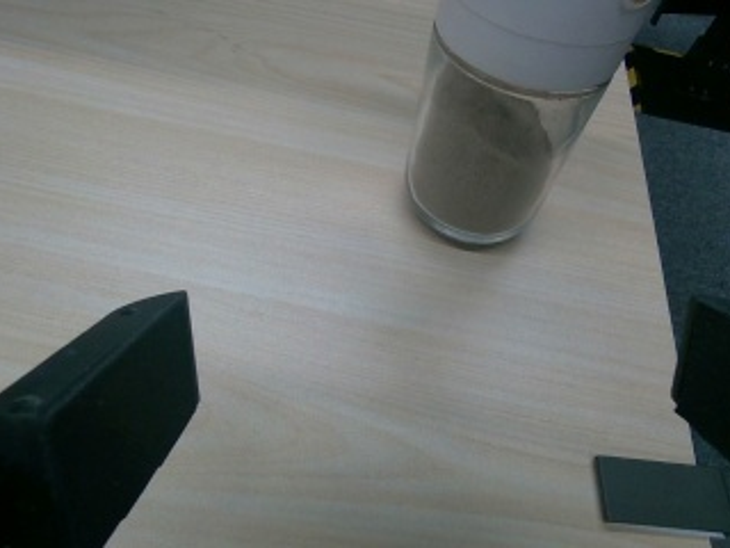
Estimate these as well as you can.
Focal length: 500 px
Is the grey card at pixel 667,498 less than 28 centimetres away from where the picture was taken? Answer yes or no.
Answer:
yes
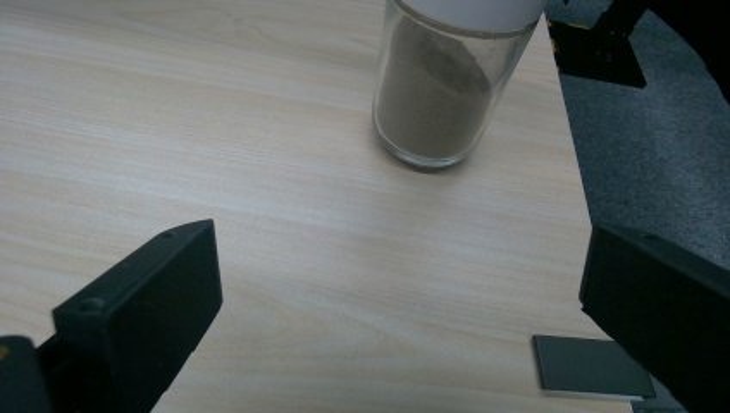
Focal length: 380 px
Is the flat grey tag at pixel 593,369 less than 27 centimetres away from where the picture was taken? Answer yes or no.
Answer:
yes
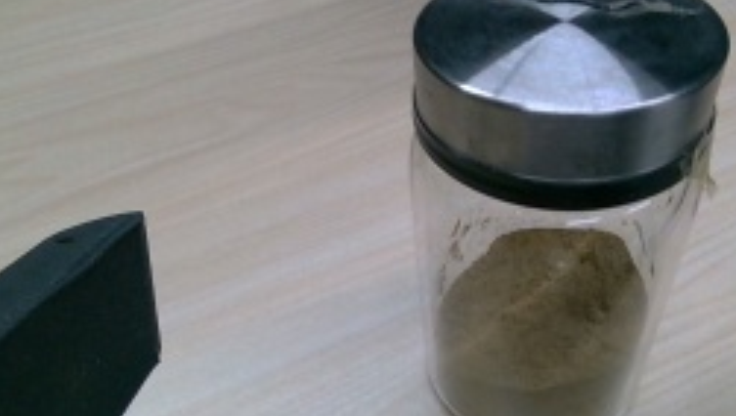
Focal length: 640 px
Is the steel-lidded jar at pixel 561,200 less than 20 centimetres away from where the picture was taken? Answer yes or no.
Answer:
yes
